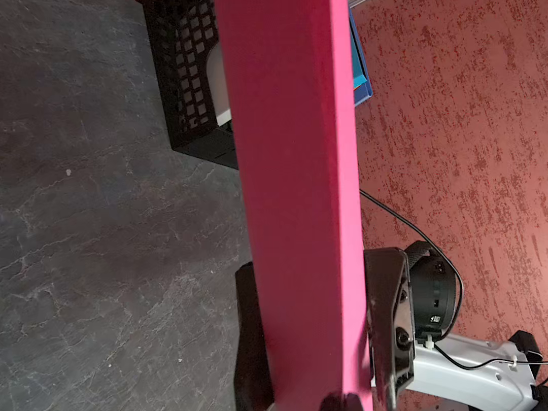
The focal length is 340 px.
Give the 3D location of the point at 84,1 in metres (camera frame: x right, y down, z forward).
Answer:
(-0.249, -0.259, 0.534)

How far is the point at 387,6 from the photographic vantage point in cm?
73.6

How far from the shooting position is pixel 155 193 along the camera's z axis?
530 millimetres

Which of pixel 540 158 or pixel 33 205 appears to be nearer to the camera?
pixel 33 205

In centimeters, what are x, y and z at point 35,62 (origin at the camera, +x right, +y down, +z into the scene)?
(-25.6, -14.7, 44.3)

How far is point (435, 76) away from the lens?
698 millimetres

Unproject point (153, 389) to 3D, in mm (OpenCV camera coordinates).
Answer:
(-135, 201, 426)

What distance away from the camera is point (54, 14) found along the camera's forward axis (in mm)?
485

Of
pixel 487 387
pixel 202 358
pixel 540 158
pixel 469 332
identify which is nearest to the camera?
pixel 487 387

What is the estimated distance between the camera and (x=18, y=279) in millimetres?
357

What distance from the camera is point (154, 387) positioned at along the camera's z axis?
0.429m

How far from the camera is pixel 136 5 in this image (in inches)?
24.56

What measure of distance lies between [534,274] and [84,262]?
778 millimetres

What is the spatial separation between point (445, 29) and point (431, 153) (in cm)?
24.7

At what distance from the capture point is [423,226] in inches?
28.49

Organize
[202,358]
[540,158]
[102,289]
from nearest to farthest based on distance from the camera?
[102,289]
[202,358]
[540,158]

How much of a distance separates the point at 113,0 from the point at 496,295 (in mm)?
860

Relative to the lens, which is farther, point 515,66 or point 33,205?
point 515,66

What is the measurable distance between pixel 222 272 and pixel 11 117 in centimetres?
32.2

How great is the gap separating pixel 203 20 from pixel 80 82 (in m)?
0.213

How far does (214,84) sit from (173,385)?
1.320 ft

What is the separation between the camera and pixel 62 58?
0.475m

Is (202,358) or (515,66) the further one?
(515,66)
